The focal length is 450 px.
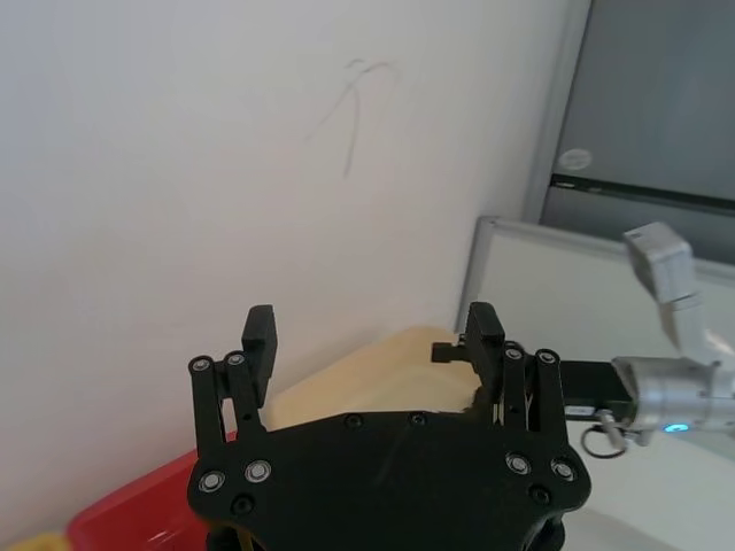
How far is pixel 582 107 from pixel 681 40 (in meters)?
0.210

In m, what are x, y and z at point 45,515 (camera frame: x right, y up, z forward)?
(-0.273, -0.203, 0.381)

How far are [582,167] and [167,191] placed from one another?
38.19 inches

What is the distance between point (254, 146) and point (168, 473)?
313 millimetres

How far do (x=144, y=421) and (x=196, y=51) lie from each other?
339 mm

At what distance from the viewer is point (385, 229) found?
25.46 inches

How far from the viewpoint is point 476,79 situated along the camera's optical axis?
0.697 meters

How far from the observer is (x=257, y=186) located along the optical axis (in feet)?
1.457

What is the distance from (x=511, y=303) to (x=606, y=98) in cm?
53.8

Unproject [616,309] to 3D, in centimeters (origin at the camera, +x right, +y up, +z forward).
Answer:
(43.3, -5.5, 77.9)

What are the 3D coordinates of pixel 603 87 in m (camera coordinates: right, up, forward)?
(0.529, 0.423, 1.000)

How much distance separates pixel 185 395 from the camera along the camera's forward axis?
1.534 ft

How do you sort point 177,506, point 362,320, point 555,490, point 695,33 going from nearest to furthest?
1. point 555,490
2. point 177,506
3. point 362,320
4. point 695,33

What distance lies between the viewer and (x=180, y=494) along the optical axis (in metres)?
0.417

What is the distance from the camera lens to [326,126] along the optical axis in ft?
1.593

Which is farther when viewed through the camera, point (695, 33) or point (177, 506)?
point (695, 33)

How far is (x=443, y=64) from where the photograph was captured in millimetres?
613

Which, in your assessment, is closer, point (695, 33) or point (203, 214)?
point (203, 214)

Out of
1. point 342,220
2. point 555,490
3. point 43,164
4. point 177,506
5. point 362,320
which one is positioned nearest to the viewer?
point 555,490

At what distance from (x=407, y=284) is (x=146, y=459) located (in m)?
0.453

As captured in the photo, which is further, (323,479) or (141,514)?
(141,514)

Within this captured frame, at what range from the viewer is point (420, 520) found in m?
0.099

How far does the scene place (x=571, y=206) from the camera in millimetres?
1083
